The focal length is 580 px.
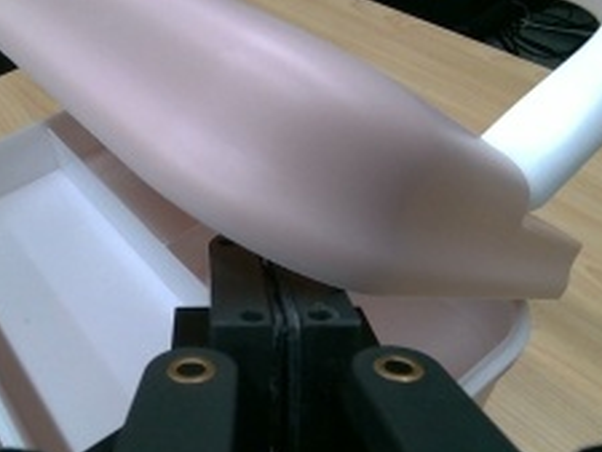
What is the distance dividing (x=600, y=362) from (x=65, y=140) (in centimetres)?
30.0

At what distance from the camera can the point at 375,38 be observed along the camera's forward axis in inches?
22.76

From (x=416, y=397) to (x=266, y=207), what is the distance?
0.031 meters

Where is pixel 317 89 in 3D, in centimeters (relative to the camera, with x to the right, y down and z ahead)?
(0.2, -1.8, 7.7)

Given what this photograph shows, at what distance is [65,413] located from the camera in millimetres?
188

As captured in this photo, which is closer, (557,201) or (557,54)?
(557,201)

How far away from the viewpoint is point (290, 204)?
80mm

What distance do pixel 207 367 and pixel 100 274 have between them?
17.7 cm

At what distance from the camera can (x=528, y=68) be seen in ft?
1.767

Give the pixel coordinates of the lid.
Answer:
[250,100]

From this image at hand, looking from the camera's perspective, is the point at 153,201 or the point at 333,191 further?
the point at 153,201

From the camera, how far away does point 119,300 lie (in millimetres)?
222

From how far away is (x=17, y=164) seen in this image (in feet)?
0.853

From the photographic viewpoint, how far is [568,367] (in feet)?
1.080

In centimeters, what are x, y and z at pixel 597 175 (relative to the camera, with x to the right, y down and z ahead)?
(20.3, -3.5, 43.9)

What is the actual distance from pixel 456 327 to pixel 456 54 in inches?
15.97

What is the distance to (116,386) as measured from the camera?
7.72 inches

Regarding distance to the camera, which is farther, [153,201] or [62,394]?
[153,201]
